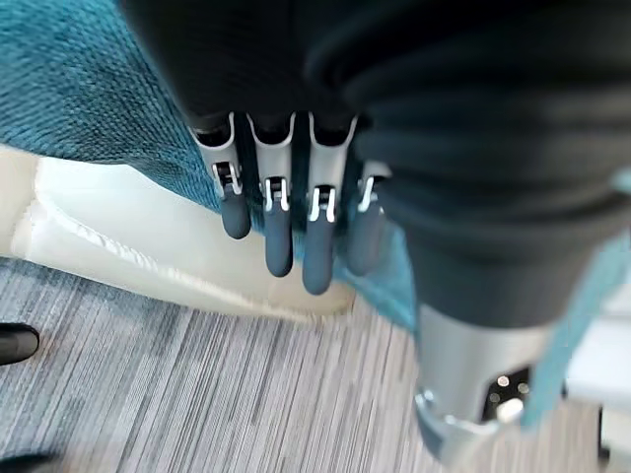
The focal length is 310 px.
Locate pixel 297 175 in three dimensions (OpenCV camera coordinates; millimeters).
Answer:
(-10, -32, 124)

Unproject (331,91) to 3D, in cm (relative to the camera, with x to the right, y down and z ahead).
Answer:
(0.2, -3.5, 6.5)

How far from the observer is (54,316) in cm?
50.2

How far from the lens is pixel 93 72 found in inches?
3.46

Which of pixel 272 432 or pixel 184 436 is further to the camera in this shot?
pixel 272 432

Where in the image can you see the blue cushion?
[78, 88]

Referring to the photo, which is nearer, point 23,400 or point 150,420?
point 23,400

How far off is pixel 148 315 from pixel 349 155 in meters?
0.605

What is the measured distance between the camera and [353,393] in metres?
0.939

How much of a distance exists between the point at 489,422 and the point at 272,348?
0.743 metres

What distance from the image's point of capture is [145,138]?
107 millimetres

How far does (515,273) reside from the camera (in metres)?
0.046

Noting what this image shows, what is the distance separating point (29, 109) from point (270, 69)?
0.275 ft

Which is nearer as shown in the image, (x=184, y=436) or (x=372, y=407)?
(x=184, y=436)

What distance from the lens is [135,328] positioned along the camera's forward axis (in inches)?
22.55

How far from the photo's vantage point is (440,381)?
0.062 meters

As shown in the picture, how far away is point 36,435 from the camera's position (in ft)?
1.577

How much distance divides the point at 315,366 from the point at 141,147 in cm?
81.2
